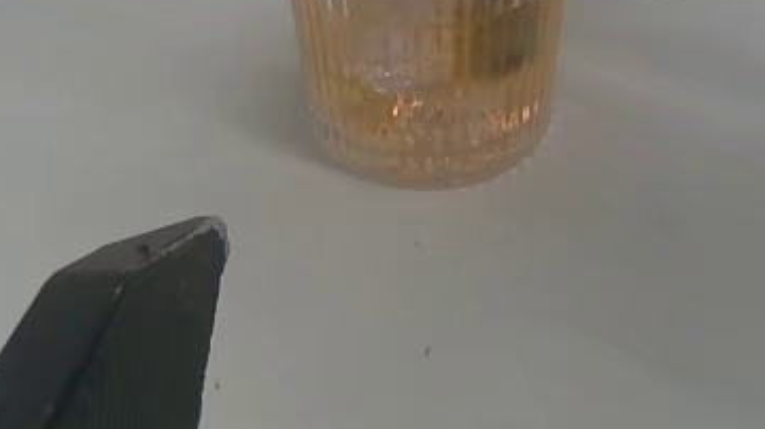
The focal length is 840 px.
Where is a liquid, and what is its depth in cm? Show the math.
Pixel: (428, 52)
Endpoints: (300, 38), (555, 38)
Size in the image = 555 − 300 = 255 px
Physical size ≈ 6.3 cm
Depth = focal length × physical size ÷ size in the image = 840 × 6.3 ÷ 255 = 20.8 cm
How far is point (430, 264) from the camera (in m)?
0.190
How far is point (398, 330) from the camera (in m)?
0.178
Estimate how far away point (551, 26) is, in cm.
20.7
